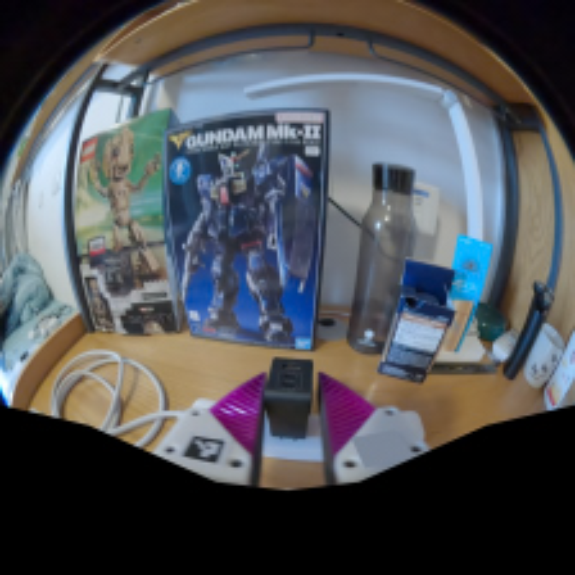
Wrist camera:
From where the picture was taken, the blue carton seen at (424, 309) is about 0.205 m away.
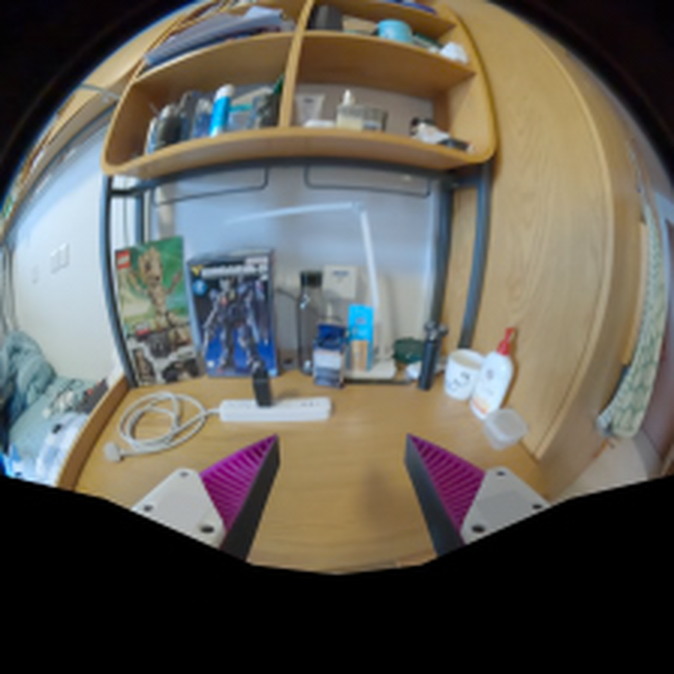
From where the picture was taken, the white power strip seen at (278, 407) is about 0.497 m away.
